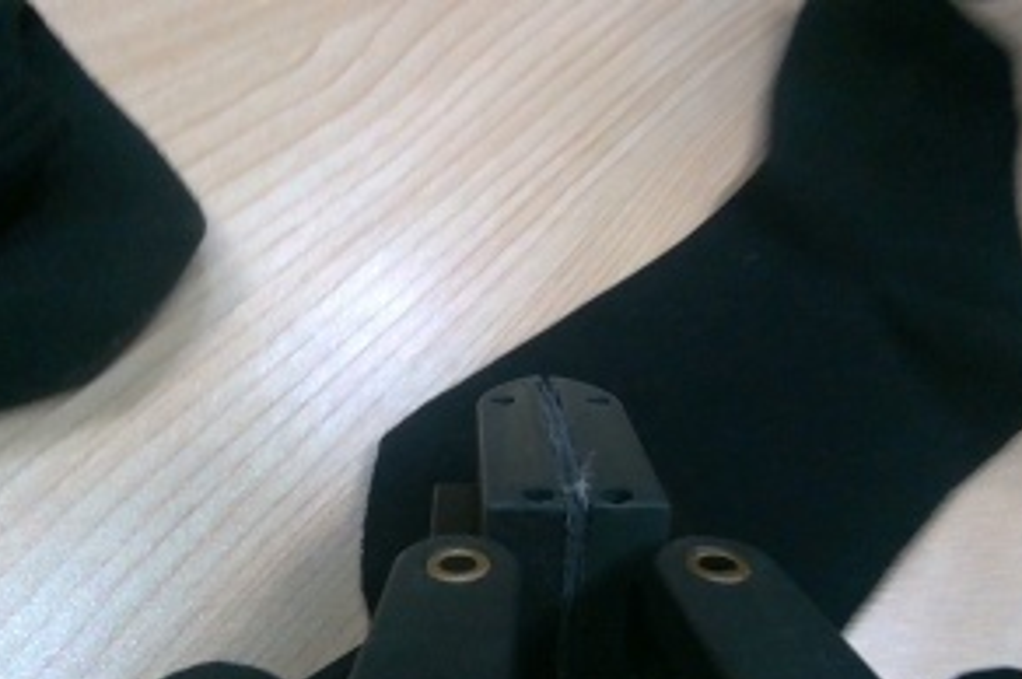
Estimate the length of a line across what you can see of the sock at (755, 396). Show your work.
Actual span: about 8.0 cm
Edges: (632, 277), (906, 542)
Span in pixels = sqrt((906 - 632)^2 + (542 - 277)^2) = 381 px
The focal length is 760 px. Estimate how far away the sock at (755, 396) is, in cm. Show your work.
Distance = focal length * actual span / span in pixels = 760 * 8.0 / 381 = 16.0 cm
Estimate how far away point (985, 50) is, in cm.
23.0
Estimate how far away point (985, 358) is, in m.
0.177
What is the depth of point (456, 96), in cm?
19.6
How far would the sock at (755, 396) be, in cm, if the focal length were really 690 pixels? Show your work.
Distance = focal length * actual span / span in pixels = 690 * 8.0 / 381 = 14.5 cm
